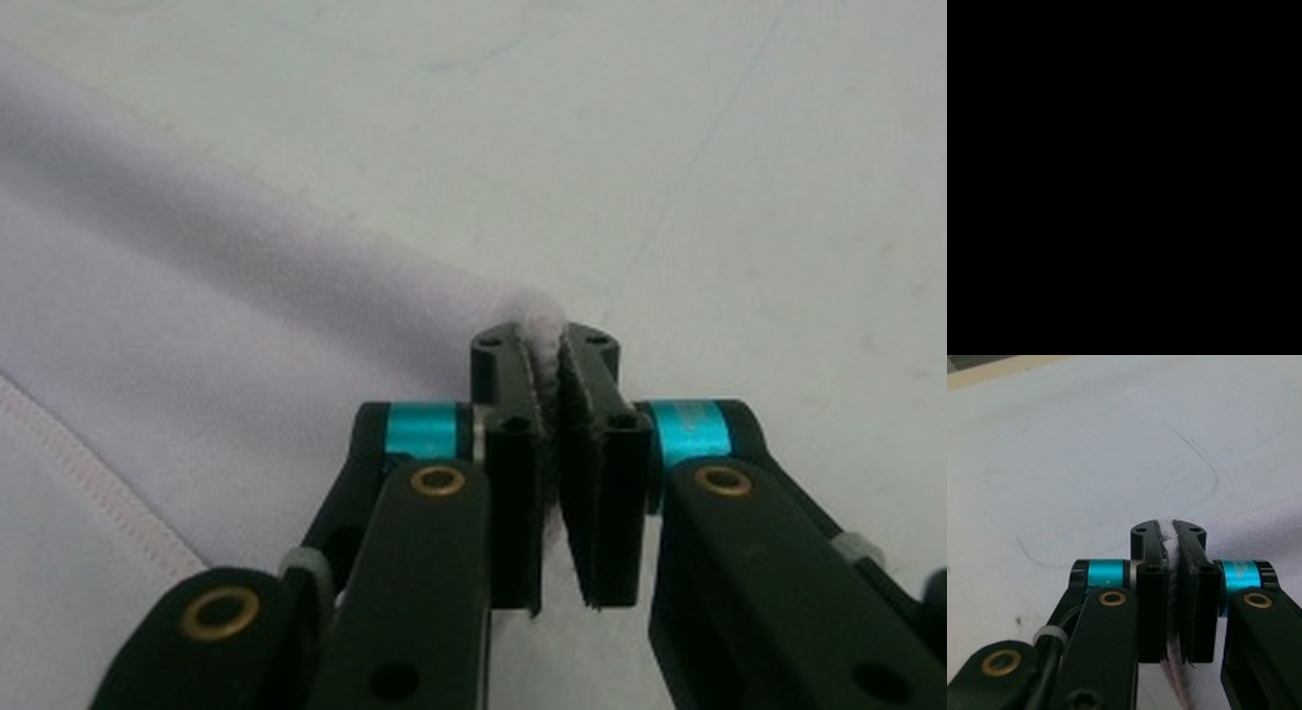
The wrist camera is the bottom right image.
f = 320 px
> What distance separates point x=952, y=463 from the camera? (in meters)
0.244 m.
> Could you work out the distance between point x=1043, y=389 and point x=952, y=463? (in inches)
4.5 in.
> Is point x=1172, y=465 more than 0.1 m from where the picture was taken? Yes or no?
Yes.
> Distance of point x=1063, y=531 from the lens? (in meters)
0.205 m.
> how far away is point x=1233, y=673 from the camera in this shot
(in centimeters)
7.2 cm.
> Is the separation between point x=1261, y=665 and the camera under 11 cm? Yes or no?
Yes.
